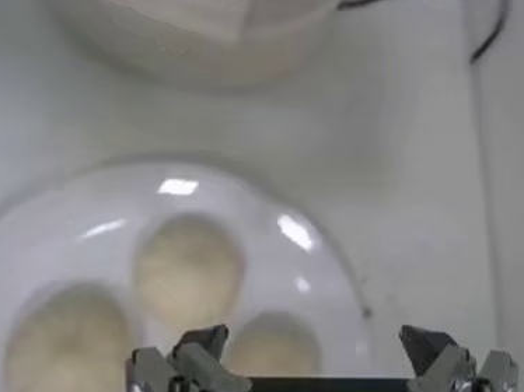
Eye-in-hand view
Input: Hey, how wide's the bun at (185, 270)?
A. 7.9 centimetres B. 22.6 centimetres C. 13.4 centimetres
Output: A
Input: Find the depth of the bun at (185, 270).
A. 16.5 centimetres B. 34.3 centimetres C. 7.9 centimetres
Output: B
